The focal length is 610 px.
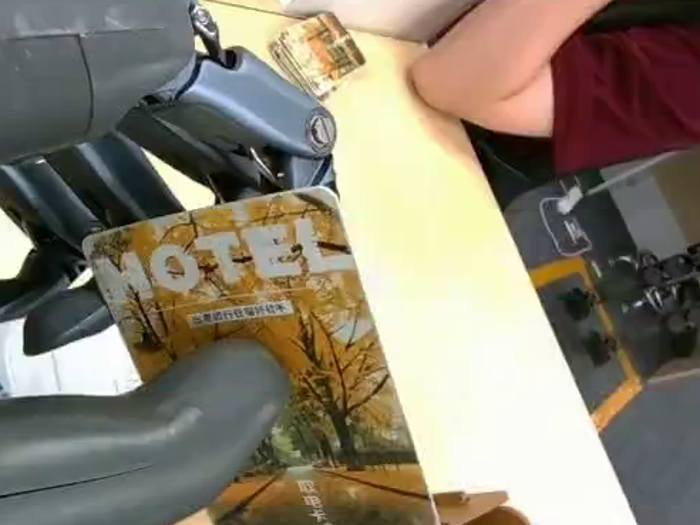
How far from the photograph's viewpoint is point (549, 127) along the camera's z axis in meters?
0.620

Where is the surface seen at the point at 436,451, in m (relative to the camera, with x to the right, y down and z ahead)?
(0.065, 0.146, 0.481)

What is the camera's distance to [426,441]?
0.476m

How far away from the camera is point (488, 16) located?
1.811ft

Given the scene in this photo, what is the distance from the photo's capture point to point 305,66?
50.1 centimetres

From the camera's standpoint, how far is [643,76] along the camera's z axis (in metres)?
0.576

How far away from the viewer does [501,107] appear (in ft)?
1.969

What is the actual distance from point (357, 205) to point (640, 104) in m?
0.288

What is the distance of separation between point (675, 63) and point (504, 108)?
14.9cm

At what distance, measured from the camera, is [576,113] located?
23.82 inches

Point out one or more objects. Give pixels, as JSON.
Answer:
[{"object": "card", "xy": [332, 357]}]

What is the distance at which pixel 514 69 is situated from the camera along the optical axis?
0.558m

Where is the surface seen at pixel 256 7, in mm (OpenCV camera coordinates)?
(-79, -215, 507)
